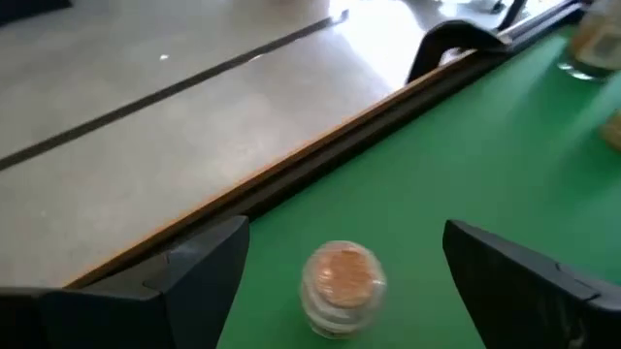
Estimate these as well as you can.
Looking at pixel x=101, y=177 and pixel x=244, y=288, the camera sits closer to pixel x=244, y=288.
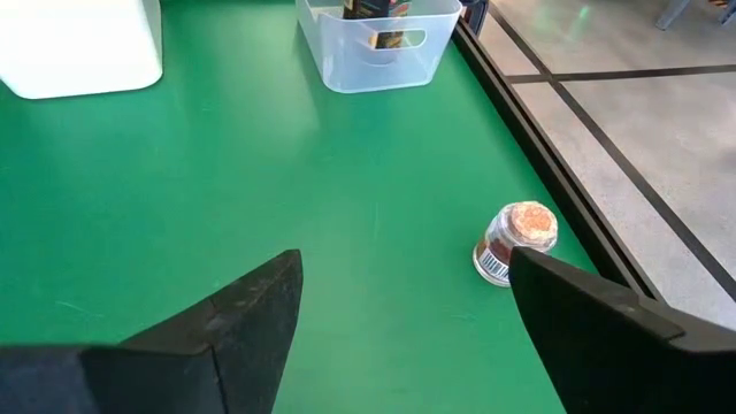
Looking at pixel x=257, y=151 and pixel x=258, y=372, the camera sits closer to pixel x=258, y=372.
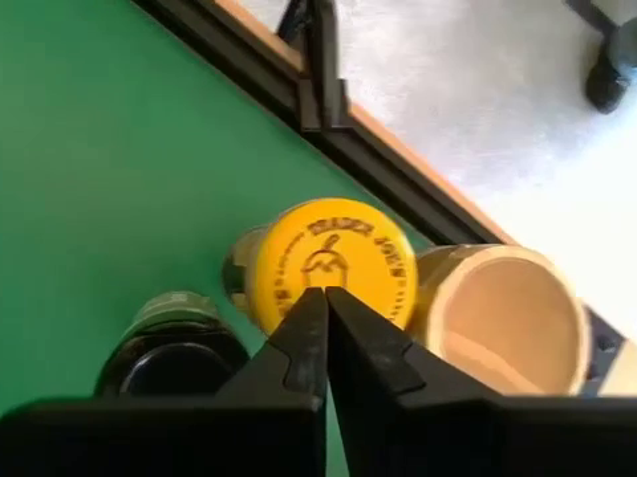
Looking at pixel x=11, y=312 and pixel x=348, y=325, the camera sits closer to pixel x=348, y=325.
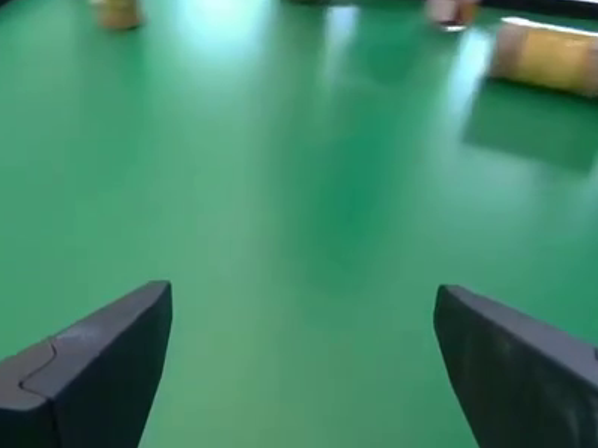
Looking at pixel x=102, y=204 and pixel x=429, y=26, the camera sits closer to pixel x=102, y=204.
